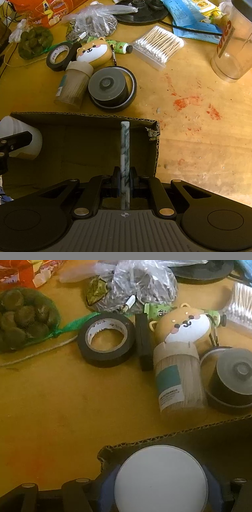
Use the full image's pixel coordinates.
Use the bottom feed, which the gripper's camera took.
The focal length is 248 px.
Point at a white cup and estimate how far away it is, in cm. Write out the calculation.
Location: (161, 491)
Opposite edges: (114, 490), (207, 490)
Size in pixels = 207 - 114 = 93 px
Actual size ~ 4.4 cm
Depth = focal length * actual size / size in pixels = 248 * 4.4 / 93 = 11.7 cm
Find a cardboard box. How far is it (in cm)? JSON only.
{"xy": [230, 423], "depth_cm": 17.9}
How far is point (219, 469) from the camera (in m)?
0.230
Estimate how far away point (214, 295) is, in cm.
33.2
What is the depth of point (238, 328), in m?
0.298
